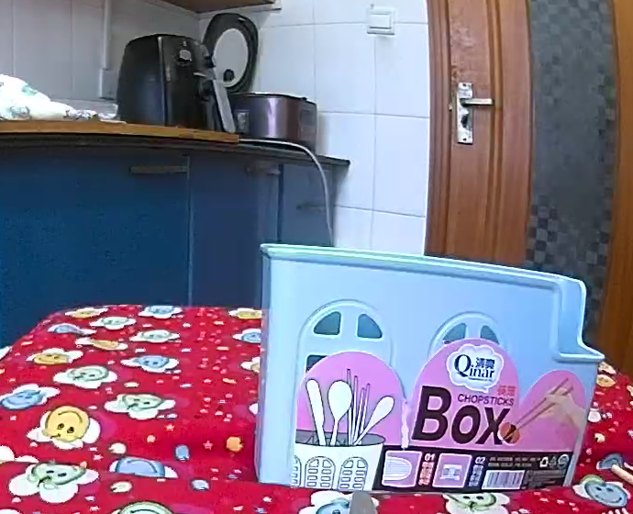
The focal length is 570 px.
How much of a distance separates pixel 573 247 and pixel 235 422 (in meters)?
1.443

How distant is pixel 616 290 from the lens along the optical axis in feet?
4.835

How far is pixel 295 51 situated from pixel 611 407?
1597 millimetres

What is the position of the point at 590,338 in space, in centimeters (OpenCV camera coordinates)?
(80.8, 17.4, 151.2)

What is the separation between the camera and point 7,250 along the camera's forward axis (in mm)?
688

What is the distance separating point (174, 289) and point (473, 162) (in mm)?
971

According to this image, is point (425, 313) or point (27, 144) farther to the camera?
point (27, 144)

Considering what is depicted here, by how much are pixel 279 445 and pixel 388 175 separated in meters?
1.519

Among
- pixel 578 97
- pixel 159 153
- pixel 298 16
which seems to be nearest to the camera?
pixel 159 153

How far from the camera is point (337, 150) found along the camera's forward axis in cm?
177.1

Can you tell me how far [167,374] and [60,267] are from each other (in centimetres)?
49.2

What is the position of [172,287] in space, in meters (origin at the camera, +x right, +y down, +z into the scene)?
(-0.269, 0.056, 1.046)

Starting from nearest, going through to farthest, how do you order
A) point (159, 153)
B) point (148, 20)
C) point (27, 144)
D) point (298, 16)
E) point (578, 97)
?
point (27, 144), point (159, 153), point (578, 97), point (148, 20), point (298, 16)

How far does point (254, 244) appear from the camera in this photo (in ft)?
4.347

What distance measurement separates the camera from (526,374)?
27.0 cm

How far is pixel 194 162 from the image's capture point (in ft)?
3.512

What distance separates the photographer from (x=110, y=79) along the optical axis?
4.945 ft

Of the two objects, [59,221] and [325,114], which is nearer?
[59,221]

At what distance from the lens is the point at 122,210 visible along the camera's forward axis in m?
0.900

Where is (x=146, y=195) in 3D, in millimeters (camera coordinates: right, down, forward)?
(-285, -113, 950)

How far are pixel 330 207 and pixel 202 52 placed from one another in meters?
0.634

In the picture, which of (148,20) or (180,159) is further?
(148,20)

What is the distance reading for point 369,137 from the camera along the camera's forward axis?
1.726m
